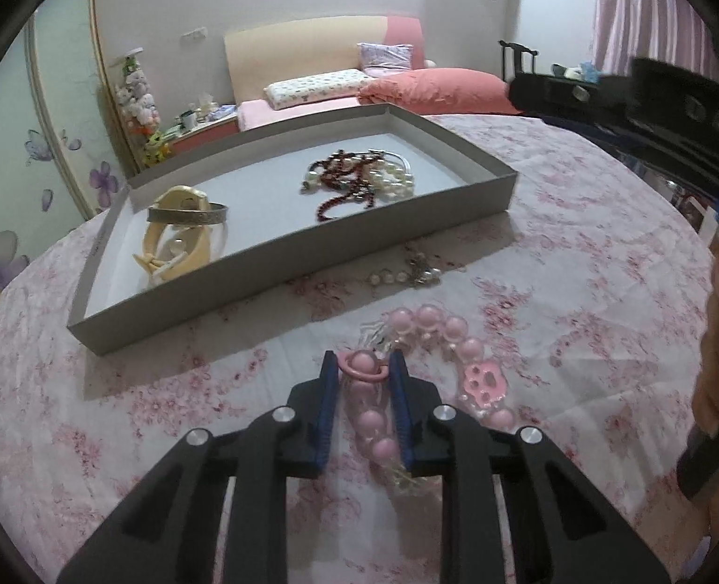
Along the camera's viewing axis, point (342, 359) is 0.124 metres out.
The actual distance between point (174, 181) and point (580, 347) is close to 0.373 metres.
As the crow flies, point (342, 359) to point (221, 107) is 2.033 metres.
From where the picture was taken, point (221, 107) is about 1.452 metres away.
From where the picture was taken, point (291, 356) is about 0.132 metres away.
